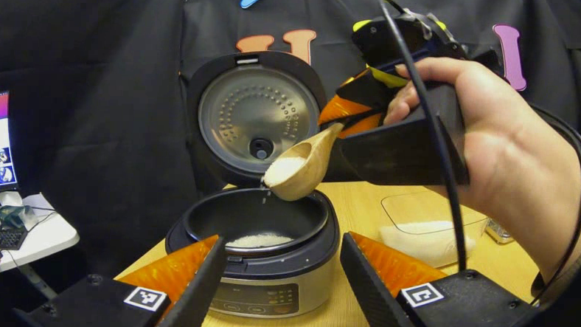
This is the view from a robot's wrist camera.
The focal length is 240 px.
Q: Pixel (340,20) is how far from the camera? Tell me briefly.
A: Pixel (340,20) is at a depth of 67.0 cm.
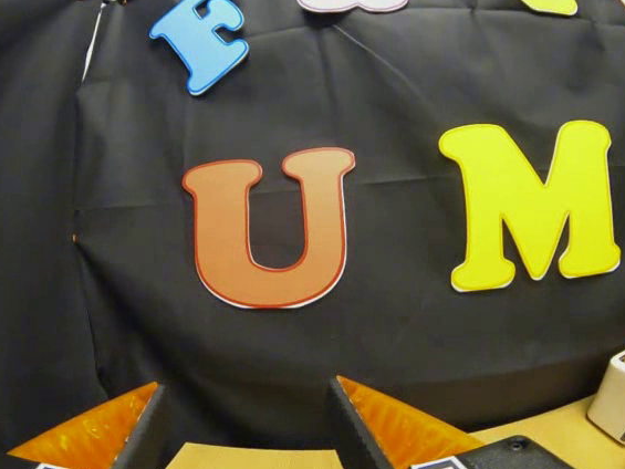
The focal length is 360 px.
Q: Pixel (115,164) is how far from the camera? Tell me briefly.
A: Pixel (115,164) is at a depth of 61.3 cm.
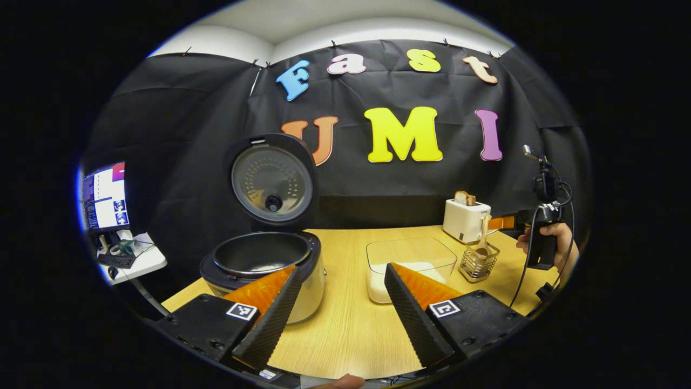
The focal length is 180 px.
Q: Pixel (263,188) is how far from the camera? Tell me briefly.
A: Pixel (263,188) is at a depth of 34.9 cm.
